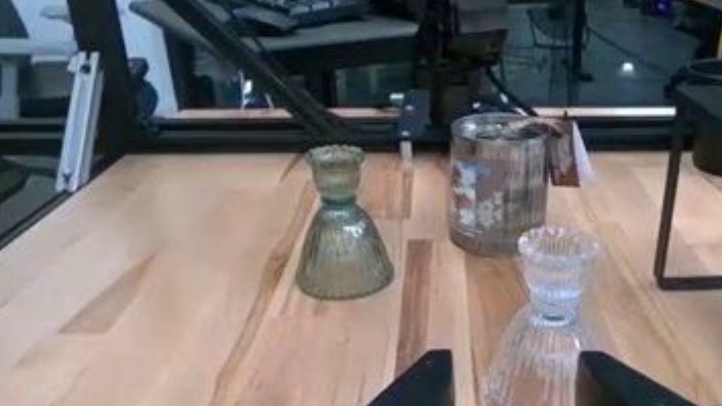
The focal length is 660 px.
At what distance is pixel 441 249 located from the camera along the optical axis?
517 millimetres

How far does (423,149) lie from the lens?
2.470ft

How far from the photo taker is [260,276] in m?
0.496

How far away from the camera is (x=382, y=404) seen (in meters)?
0.082

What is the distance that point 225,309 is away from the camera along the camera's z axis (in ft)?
1.495

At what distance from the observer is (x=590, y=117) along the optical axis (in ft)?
2.544

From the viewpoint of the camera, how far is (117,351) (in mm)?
417

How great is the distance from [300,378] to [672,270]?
280mm

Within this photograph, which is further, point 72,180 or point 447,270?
point 72,180

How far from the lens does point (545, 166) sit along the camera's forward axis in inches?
19.27

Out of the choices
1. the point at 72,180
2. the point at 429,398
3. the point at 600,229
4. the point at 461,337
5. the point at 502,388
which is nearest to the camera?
the point at 429,398

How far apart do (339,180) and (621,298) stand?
20.7 cm

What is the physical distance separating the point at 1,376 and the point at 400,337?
23.0 cm

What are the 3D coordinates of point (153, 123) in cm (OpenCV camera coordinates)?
(-23.4, -8.9, 81.6)

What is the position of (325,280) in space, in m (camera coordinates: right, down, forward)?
(-0.023, 0.054, 0.460)

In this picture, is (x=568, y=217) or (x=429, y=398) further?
(x=568, y=217)

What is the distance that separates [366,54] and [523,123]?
0.768 m

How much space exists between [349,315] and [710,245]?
11.45 inches

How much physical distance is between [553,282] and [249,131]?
1.788ft

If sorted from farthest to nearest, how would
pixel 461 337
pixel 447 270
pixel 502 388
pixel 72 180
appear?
pixel 72 180 → pixel 447 270 → pixel 461 337 → pixel 502 388

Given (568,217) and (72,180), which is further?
(72,180)

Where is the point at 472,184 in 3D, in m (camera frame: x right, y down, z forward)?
(0.083, -0.013, 0.488)

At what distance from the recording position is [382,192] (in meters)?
0.642
